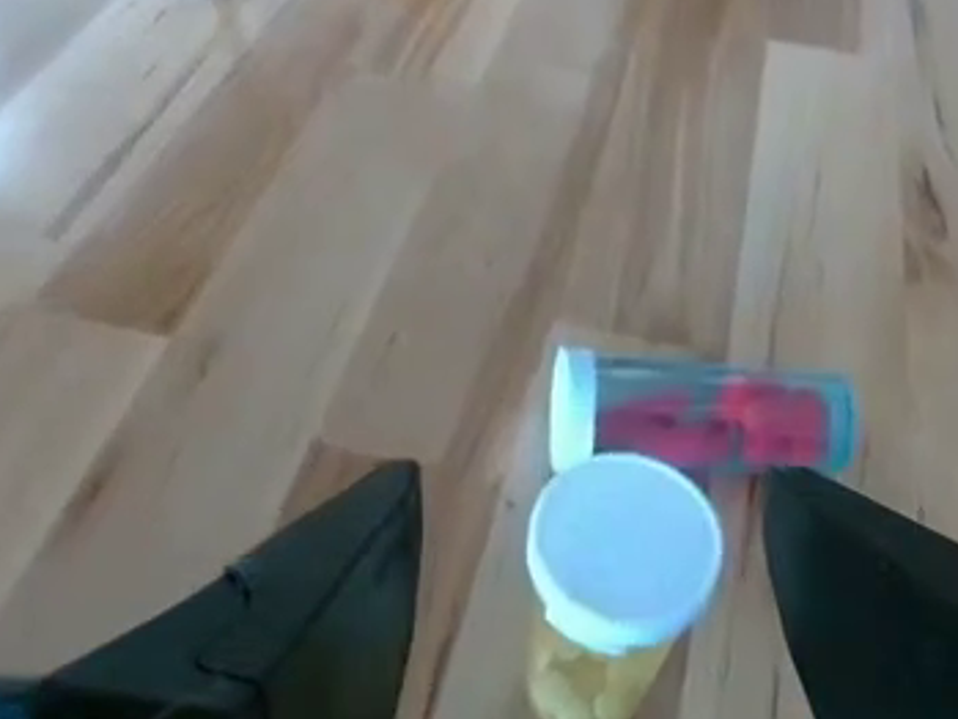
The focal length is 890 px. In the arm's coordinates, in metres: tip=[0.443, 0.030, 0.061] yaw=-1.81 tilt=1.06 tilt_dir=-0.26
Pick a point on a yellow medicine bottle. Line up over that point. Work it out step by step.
Yellow medicine bottle: at (610, 591)
Where the gripper would land: (602, 558)
Offset right in the image ≈ 0.000 m
Offset up in the image ≈ -0.005 m
Image right, in the arm's axes = (cos(yaw), sin(yaw)) = (cos(-1.81), sin(-1.81)) = (-0.237, -0.972)
Image up, in the arm's axes = (-sin(yaw), cos(yaw)) = (0.972, -0.237)
Move = offset right × image right + offset up × image up = 0.000 × (-0.237, -0.972) + (-0.005) × (0.972, -0.237) = (-0.005, 0.001) m
New position = tip + move = (0.443, 0.030) + (-0.005, 0.001) = (0.438, 0.031) m
Length of the move = √((-0.005)² + 0.001²) = 0.005 m
Lined up already (within 0.02 m)? 0.005 < 0.02, so yes
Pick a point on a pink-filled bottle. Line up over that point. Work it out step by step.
Pink-filled bottle: at (712, 418)
Where the gripper would land: (602, 558)
Offset right in the image ≈ 0.029 m
Offset up in the image ≈ 0.054 m
Image right, in the arm's axes = (cos(yaw), sin(yaw)) = (cos(-1.81), sin(-1.81)) = (-0.237, -0.972)
Image up, in the arm's axes = (-sin(yaw), cos(yaw)) = (0.972, -0.237)
Move = offset right × image right + offset up × image up = 0.029 × (-0.237, -0.972) + 0.054 × (0.972, -0.237) = (0.046, -0.041) m
New position = tip + move = (0.443, 0.030) + (0.046, -0.041) = (0.489, -0.011) m
Length of the move = √(0.046² + (-0.041)²) = 0.062 m
Lined up already (within 0.02 m)? 0.062 ≥ 0.02, so no
